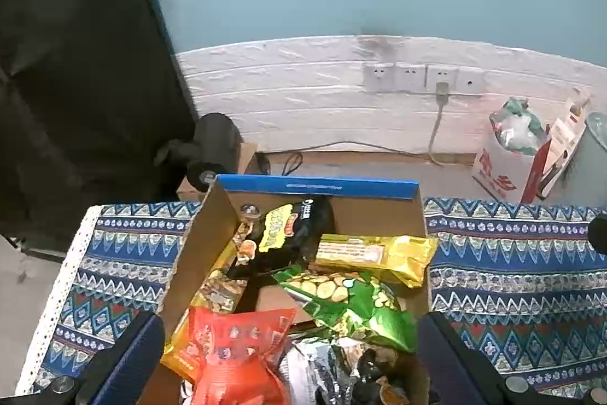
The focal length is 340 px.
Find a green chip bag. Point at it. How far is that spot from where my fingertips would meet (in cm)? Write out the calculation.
Where the fingertips would meet: pixel (288, 307), depth ≈ 13.1 cm
Green chip bag: pixel (352, 304), depth ≈ 27.3 cm
Ahead = object depth - fingertip depth = 27.3 - 13.1 = 14.2 cm
Right of the fingertips ≈ 5.4 cm
Down from the fingertips ≈ 3.6 cm
Total distance = √(ahead² + right² + down²) = √(14.2² + 5.4² + 3.6²) = 15.6 cm
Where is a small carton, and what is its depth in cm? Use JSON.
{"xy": [380, 208], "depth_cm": 35.9}
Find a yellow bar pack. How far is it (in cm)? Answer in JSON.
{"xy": [398, 260], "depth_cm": 27.1}
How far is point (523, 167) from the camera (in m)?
0.673
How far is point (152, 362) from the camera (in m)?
0.093
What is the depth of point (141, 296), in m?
0.428
